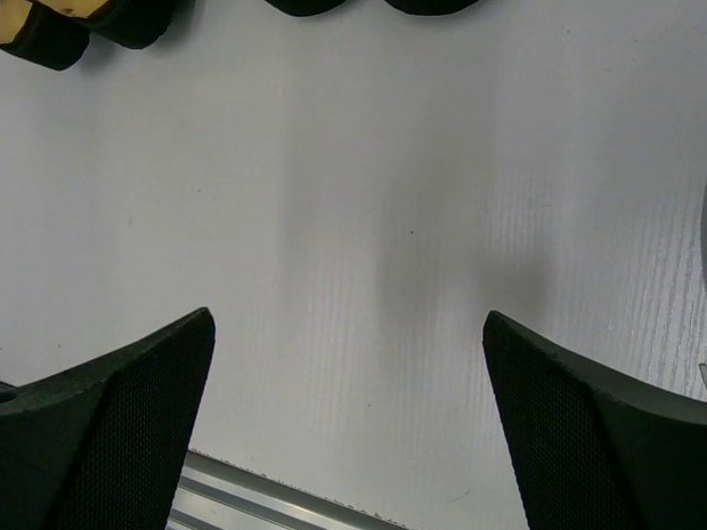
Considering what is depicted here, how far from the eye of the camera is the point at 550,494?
9.8 cm

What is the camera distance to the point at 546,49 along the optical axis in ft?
0.705

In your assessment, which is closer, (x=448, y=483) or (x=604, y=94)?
(x=604, y=94)

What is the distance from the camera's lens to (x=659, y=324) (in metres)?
0.203

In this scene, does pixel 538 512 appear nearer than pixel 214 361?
Yes

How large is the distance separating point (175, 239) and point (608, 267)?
278mm

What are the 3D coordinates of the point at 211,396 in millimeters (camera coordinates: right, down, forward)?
(-102, 95, 321)

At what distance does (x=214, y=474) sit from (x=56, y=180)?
10.97 inches

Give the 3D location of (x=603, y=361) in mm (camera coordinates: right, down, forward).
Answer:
(121, 47, 214)

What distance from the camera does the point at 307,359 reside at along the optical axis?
0.285 m

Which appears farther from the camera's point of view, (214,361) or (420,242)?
(214,361)

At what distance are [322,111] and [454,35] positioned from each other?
0.085m

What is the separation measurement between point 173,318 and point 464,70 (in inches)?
10.18

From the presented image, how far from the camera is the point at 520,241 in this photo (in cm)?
22.6

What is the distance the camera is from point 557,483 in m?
0.094

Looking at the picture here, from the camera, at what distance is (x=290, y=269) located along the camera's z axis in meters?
0.286

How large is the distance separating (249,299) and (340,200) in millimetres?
94

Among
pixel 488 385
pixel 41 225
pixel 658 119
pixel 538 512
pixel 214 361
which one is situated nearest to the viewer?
pixel 538 512

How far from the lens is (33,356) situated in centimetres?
41.2

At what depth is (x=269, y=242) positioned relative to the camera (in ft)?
0.954

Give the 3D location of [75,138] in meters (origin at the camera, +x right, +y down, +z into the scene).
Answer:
(-0.229, -0.105, 0.366)

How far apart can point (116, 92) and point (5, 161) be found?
0.159 metres

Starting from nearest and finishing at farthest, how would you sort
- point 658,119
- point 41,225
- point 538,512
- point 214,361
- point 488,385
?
point 538,512 < point 658,119 < point 488,385 < point 214,361 < point 41,225
